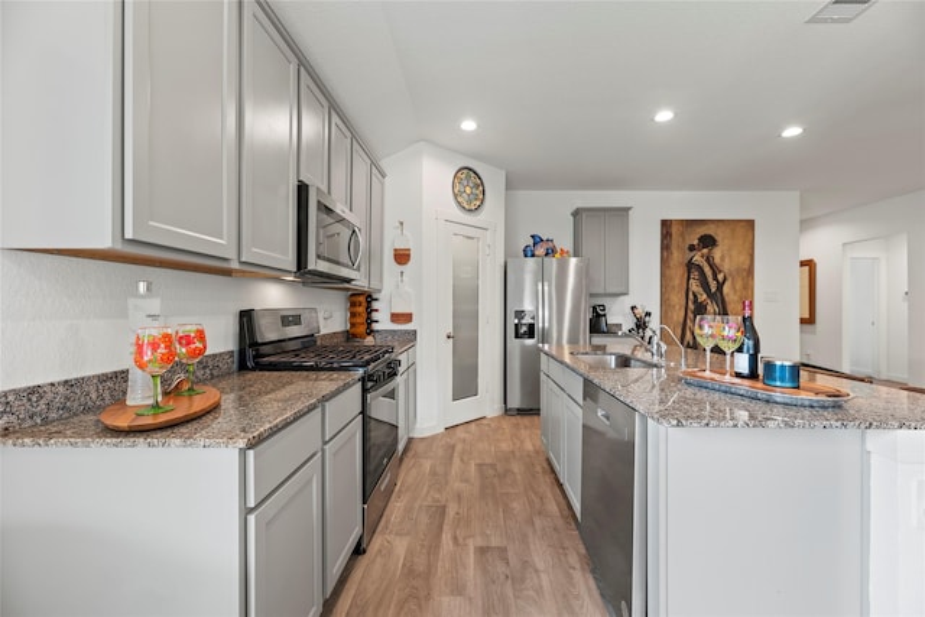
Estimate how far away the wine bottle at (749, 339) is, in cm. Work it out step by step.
Edge pixels: (748, 300), (746, 378)
Real size ≈ 28.9 cm
Apparent size = √((748 − 746)² + (378 − 300)²) = 78 px
Focal length ≈ 390 px
Distance from the camera = focal length × real size ÷ apparent size = 390 × 28.9 ÷ 78 = 144.5 cm
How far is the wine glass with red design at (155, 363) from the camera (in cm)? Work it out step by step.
Edge pixels: (154, 326), (154, 414)
Real size ≈ 22.3 cm
Apparent size = 414 − 326 = 88 px
Distance from the camera = focal length × real size ÷ apparent size = 390 × 22.3 ÷ 88 = 98.8 cm
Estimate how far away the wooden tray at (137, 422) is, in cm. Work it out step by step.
Edge pixels: (100, 421), (220, 398)
Real size ≈ 31.3 cm
Apparent size = √((220 − 100)² + (421 − 398)²) = 122 px
Distance from the camera = focal length × real size ÷ apparent size = 390 × 31.3 ÷ 122 = 100.1 cm
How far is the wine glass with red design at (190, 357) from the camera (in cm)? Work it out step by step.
Edge pixels: (189, 324), (196, 394)
Real size ≈ 21.0 cm
Apparent size = √((196 − 189)² + (394 − 324)²) = 70 px
Distance from the camera = focal length × real size ÷ apparent size = 390 × 21.0 ÷ 70 = 117.0 cm
